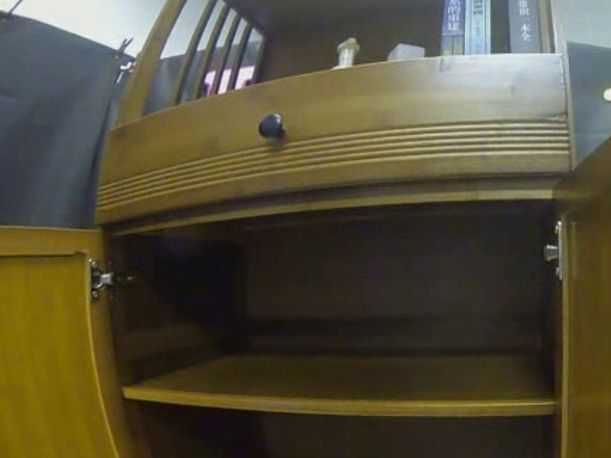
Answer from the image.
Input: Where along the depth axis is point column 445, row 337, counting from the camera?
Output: ~66.3 cm
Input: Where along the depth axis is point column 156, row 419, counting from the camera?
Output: ~56.9 cm
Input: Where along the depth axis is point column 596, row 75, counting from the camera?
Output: ~103.4 cm
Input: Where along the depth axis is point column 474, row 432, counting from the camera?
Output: ~63.4 cm
